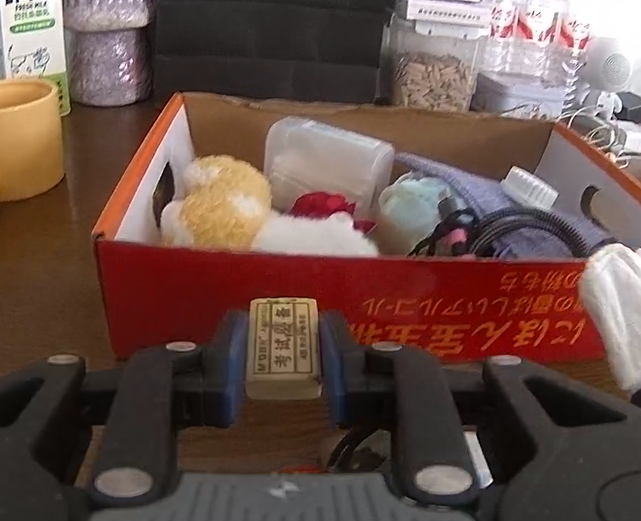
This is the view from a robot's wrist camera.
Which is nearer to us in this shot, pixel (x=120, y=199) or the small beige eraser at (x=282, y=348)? The small beige eraser at (x=282, y=348)
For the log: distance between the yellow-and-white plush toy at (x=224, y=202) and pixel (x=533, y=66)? 55.7 cm
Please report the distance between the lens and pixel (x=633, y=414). 7.4 cm
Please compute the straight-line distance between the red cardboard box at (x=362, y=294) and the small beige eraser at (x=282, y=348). 10.7 cm
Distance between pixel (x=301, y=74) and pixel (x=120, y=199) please 38.7 cm
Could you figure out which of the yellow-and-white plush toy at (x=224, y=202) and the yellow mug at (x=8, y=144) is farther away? The yellow mug
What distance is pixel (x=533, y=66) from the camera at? 66.1 cm
